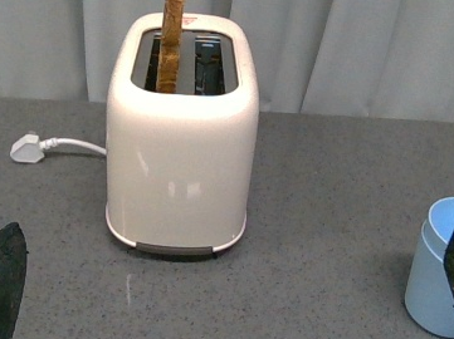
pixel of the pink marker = Pink marker not visible.
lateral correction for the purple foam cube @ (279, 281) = Not visible.
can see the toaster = Yes.
